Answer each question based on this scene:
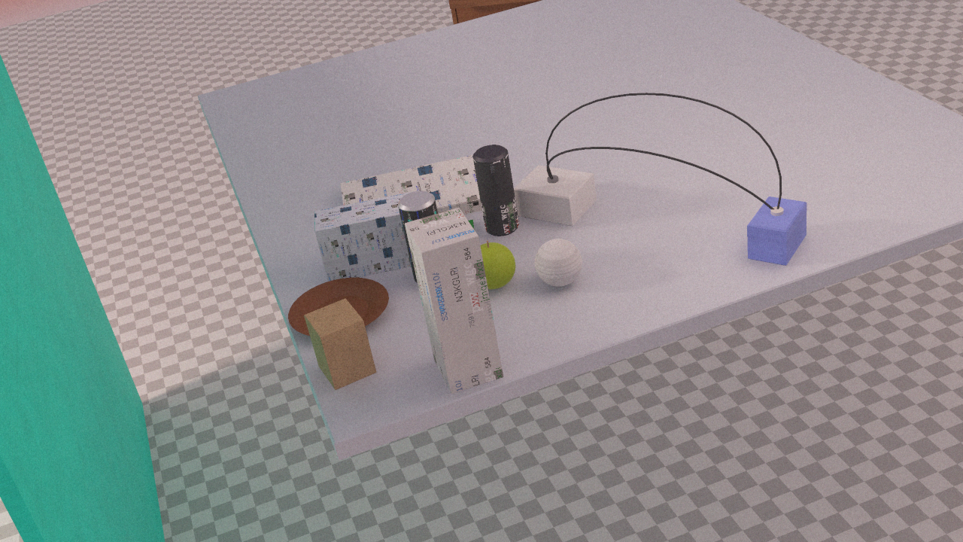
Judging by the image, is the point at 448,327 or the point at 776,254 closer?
the point at 448,327

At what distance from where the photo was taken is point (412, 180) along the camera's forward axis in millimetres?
1859

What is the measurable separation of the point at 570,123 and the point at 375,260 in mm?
528

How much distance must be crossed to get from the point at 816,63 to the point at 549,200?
685 mm

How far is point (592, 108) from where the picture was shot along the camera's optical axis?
203.8 centimetres

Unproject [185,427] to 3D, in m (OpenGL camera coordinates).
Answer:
(-0.692, -0.365, -2.601)

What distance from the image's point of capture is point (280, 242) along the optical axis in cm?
179.3

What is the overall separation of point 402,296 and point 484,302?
28.2cm

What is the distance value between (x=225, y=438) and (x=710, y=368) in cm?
111.2

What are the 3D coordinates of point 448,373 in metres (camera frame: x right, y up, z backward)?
(-0.042, -0.127, -1.384)

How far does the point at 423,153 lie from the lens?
6.519 ft

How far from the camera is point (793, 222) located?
151.4cm

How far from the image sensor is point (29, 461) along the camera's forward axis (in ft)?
4.340

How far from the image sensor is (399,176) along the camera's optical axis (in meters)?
1.878

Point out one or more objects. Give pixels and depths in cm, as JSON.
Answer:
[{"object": "box", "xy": [455, 299], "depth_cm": 133.4}]

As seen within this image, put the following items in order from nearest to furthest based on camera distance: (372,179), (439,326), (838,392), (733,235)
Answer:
(439,326), (733,235), (372,179), (838,392)

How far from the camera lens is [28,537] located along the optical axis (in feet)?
4.126

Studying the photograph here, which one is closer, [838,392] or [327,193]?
[327,193]
